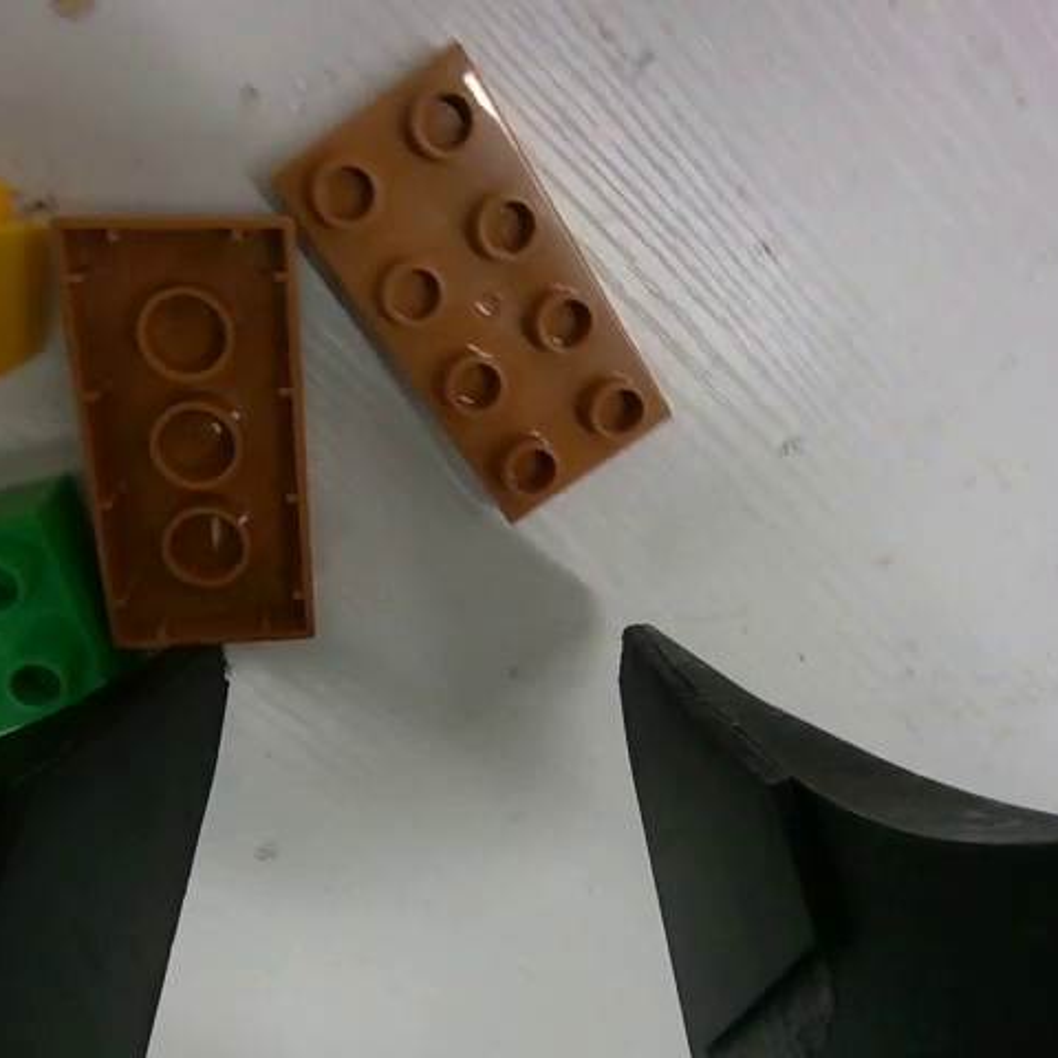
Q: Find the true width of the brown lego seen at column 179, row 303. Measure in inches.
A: Approximately 1.2 in.
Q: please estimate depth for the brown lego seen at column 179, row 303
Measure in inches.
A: Approximately 4.7 in.
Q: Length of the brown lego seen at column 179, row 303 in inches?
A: Approximately 2.4 in.
